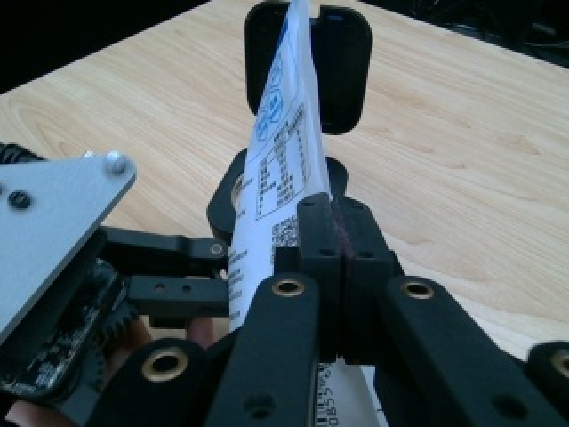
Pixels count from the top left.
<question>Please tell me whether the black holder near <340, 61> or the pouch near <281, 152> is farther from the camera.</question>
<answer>The more distant is the black holder.</answer>
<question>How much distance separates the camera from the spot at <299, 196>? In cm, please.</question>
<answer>About 13.2 cm from the camera.</answer>
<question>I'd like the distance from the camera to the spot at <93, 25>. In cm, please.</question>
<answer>The spot at <93, 25> sits about 82.5 cm away.</answer>
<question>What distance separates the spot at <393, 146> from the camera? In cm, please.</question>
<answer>That's 37.1 cm.</answer>
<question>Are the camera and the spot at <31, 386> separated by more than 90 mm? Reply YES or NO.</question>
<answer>YES</answer>
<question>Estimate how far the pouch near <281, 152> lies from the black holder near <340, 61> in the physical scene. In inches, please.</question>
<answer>About 3.7 in apart.</answer>
